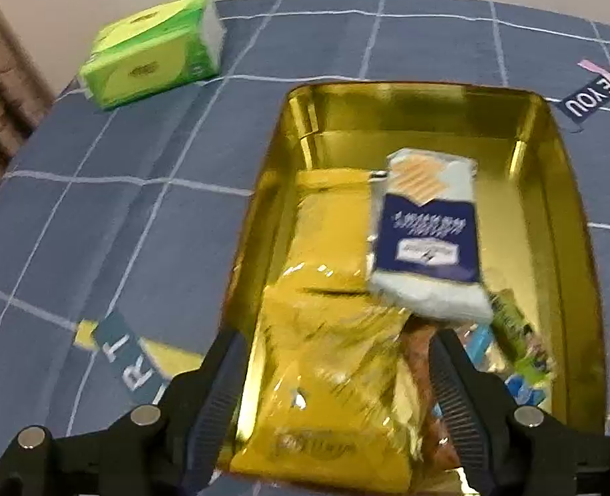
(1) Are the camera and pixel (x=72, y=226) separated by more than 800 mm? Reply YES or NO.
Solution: NO
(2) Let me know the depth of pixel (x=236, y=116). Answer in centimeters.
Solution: It's about 33 cm away.
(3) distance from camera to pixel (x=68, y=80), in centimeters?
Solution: Depth: 68 cm.
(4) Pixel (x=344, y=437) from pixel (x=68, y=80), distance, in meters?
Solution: 0.83 m or so.
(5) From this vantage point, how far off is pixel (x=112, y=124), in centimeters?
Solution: It's roughly 37 cm from the lens.
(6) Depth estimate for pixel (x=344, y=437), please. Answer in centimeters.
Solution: 15 cm.
